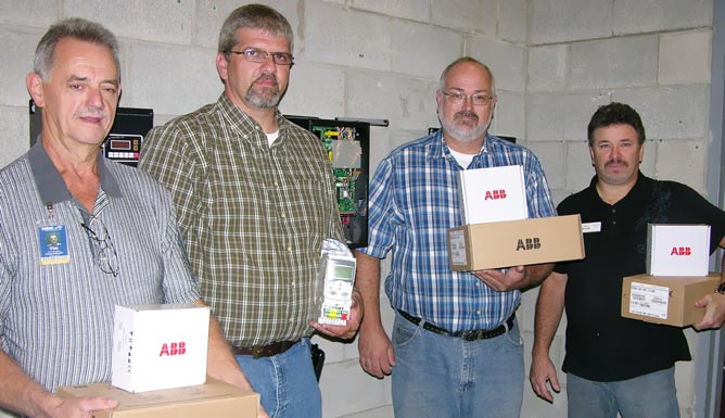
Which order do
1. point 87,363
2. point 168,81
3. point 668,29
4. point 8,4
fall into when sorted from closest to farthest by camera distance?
point 87,363 < point 8,4 < point 168,81 < point 668,29

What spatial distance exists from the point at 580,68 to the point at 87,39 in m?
2.74

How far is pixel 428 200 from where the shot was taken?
2748 millimetres

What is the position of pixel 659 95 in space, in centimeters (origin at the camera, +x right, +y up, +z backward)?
(146, 56, -343)

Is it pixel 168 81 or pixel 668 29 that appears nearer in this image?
pixel 168 81

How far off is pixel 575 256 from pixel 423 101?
1.18 metres

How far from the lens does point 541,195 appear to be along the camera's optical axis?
288cm

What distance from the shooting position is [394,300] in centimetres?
289

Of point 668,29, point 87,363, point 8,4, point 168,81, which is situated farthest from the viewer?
point 668,29

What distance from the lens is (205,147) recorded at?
218cm

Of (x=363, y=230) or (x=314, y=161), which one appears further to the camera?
(x=363, y=230)

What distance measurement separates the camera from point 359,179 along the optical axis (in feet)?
9.91

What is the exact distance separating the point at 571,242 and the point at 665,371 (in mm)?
820

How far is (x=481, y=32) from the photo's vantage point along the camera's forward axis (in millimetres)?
3707

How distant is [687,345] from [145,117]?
2.44 m

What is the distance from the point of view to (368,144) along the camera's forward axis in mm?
3070

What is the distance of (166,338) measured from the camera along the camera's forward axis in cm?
149

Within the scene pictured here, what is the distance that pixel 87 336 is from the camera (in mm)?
1606

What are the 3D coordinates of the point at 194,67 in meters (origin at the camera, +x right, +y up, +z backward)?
(-0.62, 0.53, -2.60)

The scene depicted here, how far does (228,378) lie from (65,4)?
1345 millimetres

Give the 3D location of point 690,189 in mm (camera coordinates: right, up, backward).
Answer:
(1447, 86, -3070)

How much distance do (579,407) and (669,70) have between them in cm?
168

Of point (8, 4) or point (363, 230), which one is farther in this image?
point (363, 230)
